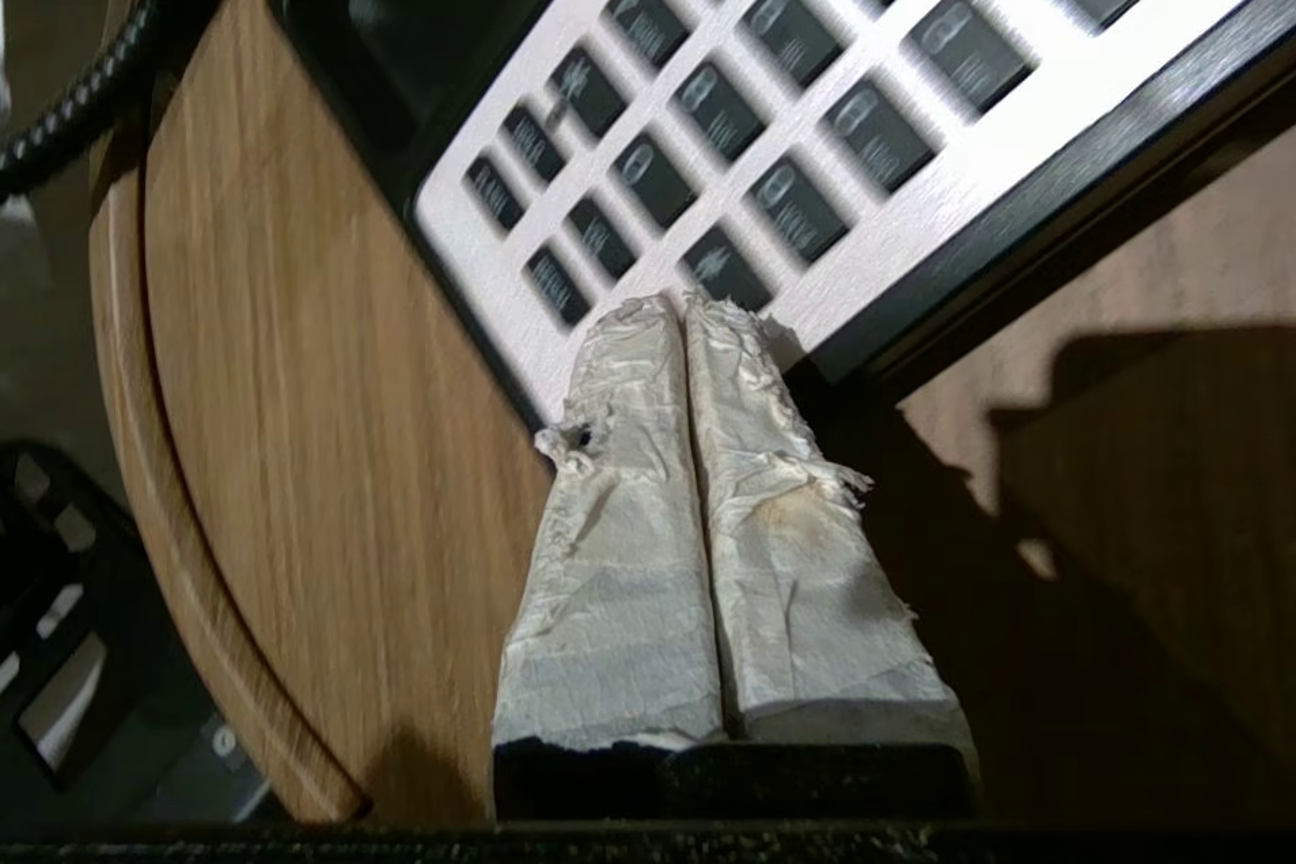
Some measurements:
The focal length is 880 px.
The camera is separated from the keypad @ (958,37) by 11.3 centimeters.
